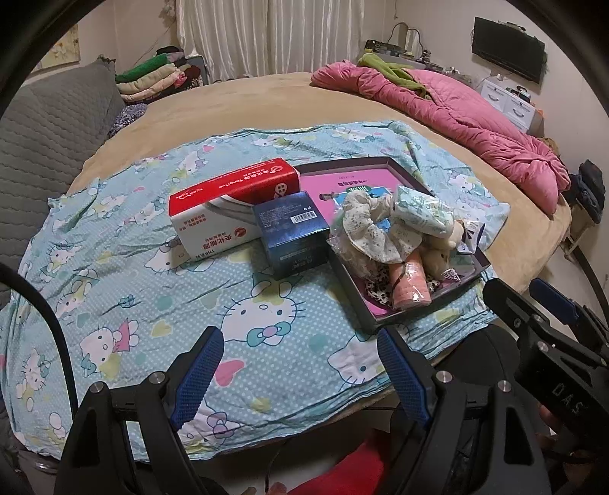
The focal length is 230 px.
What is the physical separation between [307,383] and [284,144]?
52.7 centimetres

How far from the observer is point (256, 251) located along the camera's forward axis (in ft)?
1.074

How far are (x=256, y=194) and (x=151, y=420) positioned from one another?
0.277 metres

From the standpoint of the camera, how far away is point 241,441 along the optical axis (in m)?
0.204

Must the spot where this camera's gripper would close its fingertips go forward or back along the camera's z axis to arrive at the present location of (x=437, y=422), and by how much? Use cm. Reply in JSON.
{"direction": "back", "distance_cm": 7.9}

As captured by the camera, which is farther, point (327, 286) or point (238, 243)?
point (238, 243)

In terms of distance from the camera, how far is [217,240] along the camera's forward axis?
30.8 centimetres

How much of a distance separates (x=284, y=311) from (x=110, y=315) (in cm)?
25.9

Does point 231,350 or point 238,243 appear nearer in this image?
point 231,350

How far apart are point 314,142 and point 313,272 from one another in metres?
0.390

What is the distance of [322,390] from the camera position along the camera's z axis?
0.222m

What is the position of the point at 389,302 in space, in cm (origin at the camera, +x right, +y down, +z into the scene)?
(10.2, 4.2, 25.8)

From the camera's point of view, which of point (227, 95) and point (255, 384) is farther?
point (227, 95)

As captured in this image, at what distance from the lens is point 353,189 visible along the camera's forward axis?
405 mm

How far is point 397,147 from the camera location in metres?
0.537

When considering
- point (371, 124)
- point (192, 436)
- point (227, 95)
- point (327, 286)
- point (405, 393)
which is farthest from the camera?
point (227, 95)

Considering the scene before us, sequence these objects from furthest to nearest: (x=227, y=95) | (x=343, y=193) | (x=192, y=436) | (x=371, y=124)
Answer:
1. (x=227, y=95)
2. (x=371, y=124)
3. (x=343, y=193)
4. (x=192, y=436)

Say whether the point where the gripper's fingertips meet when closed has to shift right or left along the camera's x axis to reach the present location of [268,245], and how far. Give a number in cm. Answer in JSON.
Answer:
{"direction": "left", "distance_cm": 3.6}

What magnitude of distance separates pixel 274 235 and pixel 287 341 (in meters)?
0.118

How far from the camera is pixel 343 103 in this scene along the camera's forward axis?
2.566ft

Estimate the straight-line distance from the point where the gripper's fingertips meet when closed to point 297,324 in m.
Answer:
0.135

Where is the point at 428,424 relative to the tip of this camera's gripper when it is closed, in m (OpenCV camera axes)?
(0.042, 0.018, -0.074)

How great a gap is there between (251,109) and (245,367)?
867mm

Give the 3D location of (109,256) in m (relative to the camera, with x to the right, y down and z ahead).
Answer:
(-0.345, -0.017, 0.313)

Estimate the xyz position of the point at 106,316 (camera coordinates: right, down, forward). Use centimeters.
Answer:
(-28.6, 7.4, 24.7)

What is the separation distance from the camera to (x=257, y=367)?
229 millimetres

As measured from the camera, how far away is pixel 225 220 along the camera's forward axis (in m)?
0.291
